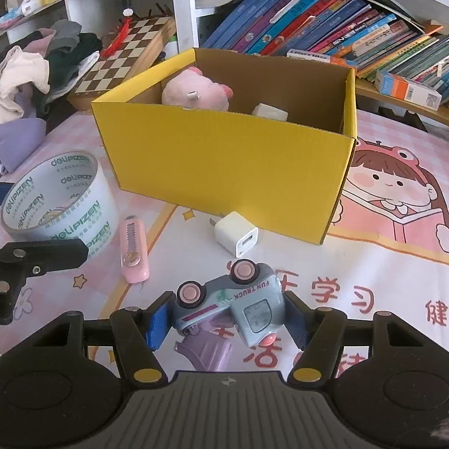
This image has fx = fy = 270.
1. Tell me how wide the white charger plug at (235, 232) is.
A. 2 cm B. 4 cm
B
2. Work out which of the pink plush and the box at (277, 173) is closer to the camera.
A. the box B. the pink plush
A
